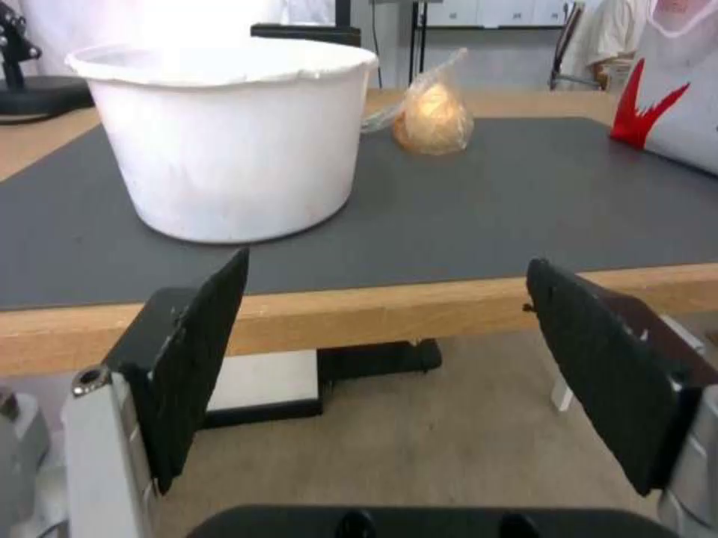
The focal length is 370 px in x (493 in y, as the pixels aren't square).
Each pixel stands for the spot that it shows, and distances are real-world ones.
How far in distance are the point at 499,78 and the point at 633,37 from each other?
4.503 feet

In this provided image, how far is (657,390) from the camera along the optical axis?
7.7cm

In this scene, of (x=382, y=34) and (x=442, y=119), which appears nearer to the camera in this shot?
(x=442, y=119)

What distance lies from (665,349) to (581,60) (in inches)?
92.34

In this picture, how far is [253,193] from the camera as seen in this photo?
25.8 cm

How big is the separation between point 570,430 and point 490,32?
259.6 cm

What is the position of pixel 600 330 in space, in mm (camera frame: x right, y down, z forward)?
(63, 11, 93)

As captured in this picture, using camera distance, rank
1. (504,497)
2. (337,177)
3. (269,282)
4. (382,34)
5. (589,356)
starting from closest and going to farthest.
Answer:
(589,356), (269,282), (337,177), (504,497), (382,34)

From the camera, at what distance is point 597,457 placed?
1.101 meters

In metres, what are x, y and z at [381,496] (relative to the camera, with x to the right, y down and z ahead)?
(0.064, 0.465, 1.008)

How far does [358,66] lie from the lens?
0.266 m

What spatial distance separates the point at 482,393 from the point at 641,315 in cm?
127.0

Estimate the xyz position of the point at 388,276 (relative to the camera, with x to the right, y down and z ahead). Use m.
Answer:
(0.021, 0.002, 0.258)

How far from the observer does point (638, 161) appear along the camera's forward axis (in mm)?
462

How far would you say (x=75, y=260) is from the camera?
25.2 cm

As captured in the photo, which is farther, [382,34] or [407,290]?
[382,34]

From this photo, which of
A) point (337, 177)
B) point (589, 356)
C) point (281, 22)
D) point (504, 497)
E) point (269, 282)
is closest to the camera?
point (589, 356)

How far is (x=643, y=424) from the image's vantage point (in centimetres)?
8.1

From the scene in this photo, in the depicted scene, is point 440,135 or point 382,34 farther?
point 382,34

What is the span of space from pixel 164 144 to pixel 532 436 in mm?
1224

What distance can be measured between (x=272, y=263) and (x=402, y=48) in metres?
2.988

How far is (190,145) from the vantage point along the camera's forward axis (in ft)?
0.770

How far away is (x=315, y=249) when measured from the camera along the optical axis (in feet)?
0.913
